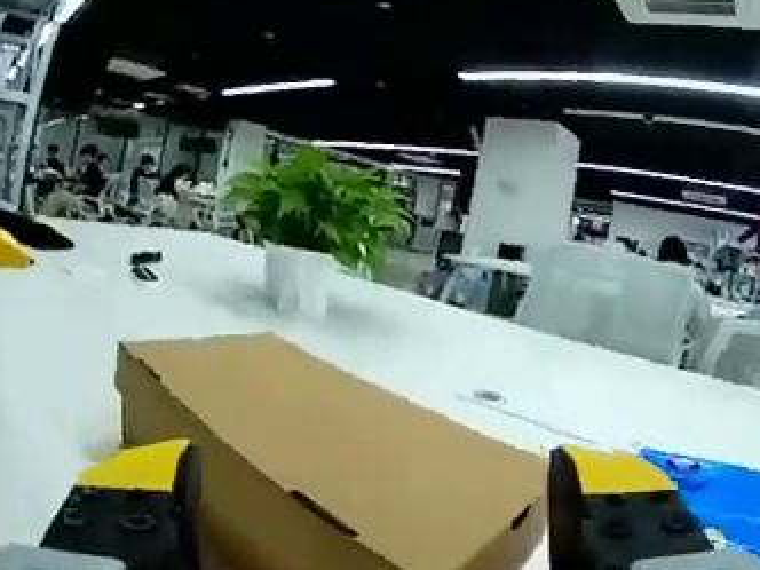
[request] How big is the green plant along its longest side?
(A) 0.162 meters (B) 0.743 meters (C) 0.347 meters
[reply] (C)
[request] Tell me how far into the scene the green plant sits, measured from the camera.
(A) 3.877 meters (B) 0.889 meters (C) 1.856 meters
[reply] (B)
[request] how wide would u say the green plant is
(A) 0.175 meters (B) 0.086 meters
[reply] (A)
